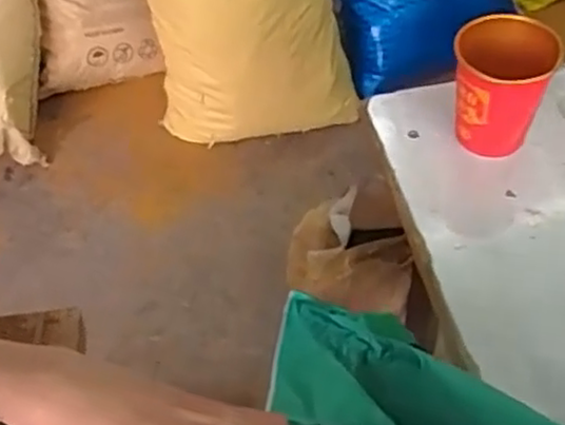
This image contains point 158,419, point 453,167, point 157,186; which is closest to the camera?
point 158,419

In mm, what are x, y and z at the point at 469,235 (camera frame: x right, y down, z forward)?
(131, 16, 514)

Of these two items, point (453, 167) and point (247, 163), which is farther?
point (247, 163)

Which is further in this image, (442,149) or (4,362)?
(442,149)

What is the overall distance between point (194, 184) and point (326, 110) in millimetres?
322

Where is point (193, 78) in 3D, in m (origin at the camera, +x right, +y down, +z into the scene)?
(-0.176, -0.265, 1.428)

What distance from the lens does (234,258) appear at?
135.7 centimetres

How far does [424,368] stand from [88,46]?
4.591ft

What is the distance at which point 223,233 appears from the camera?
1407mm

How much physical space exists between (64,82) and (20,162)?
0.211 meters

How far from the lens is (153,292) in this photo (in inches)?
53.24

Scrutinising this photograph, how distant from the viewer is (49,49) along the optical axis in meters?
1.594

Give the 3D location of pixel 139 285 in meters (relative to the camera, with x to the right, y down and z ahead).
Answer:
(-0.269, 0.136, 1.374)

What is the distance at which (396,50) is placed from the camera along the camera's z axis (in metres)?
1.564

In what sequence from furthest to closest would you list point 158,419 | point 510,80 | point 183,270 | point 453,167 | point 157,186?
point 157,186
point 183,270
point 453,167
point 510,80
point 158,419

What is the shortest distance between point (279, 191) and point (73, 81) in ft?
1.835

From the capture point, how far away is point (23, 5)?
152.3 centimetres

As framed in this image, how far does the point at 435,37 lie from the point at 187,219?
0.655 meters

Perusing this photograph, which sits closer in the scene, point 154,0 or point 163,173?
point 154,0

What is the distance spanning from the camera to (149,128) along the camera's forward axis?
1613 millimetres

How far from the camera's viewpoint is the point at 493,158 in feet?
1.800

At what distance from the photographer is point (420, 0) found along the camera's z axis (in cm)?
151.1

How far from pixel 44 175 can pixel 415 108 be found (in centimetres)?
115.2
